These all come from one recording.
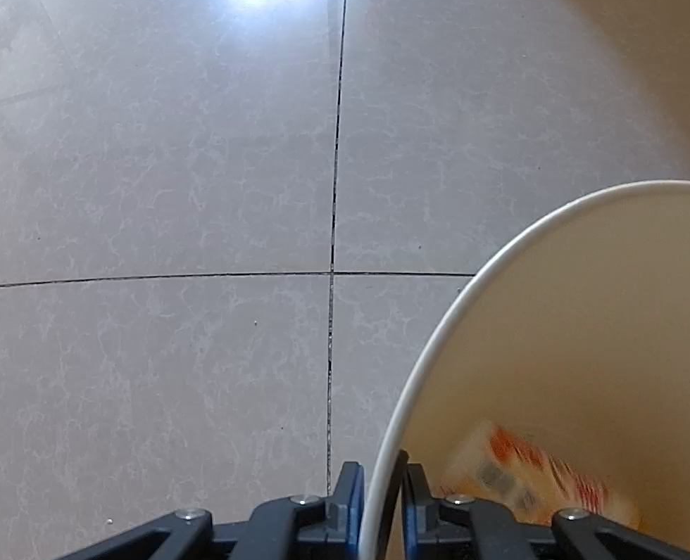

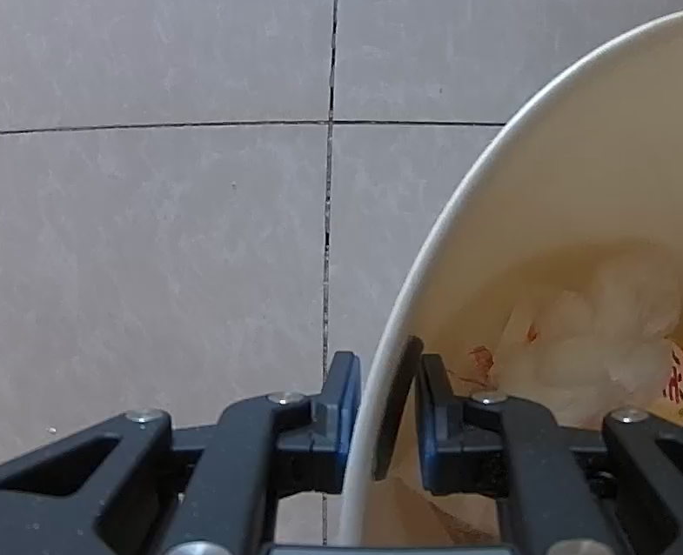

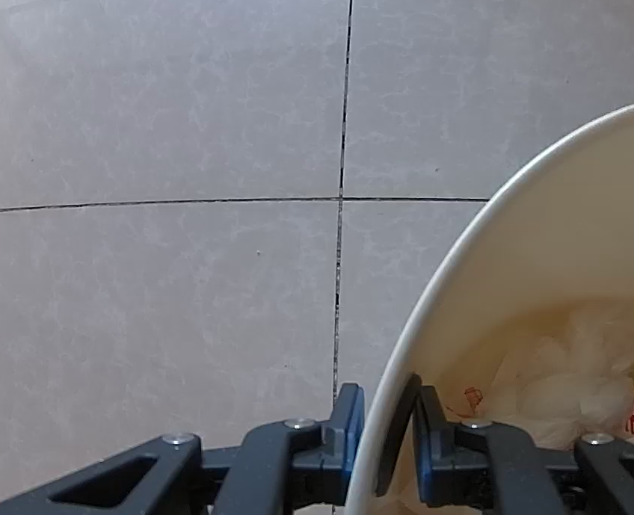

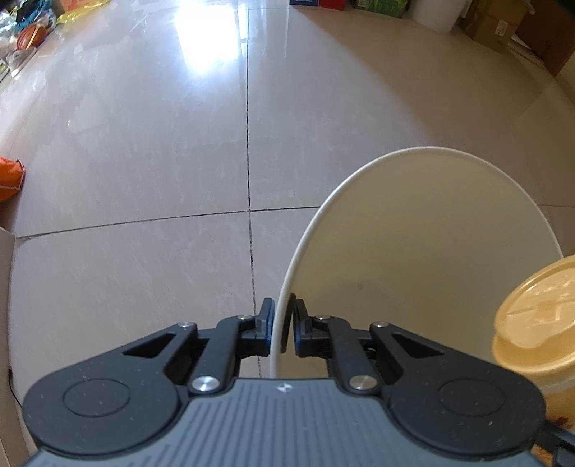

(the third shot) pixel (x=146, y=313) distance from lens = 41.2 cm
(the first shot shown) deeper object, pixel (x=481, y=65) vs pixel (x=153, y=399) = pixel (x=481, y=65)
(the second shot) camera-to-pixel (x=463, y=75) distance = 42.4 cm
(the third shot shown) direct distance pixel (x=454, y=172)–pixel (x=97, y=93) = 34.1 cm
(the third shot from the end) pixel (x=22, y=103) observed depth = 42.9 cm
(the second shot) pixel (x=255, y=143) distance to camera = 41.6 cm
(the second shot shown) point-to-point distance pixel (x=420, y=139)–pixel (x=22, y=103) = 29.7 cm
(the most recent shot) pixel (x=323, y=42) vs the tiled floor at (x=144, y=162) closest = the tiled floor at (x=144, y=162)
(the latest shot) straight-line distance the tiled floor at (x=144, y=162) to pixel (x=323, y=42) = 59.2 cm
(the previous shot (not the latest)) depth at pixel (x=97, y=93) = 48.9 cm
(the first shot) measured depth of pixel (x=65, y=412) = 38.6 cm
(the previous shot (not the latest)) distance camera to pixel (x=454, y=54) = 46.4 cm
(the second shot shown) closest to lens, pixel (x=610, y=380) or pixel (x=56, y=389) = pixel (x=610, y=380)
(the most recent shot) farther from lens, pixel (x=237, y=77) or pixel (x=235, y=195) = pixel (x=237, y=77)
